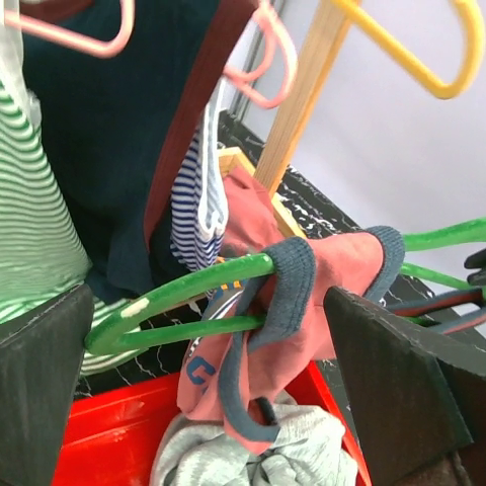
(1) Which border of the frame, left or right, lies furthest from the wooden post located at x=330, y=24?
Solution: left
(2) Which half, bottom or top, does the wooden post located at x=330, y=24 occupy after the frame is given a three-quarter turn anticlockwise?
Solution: bottom
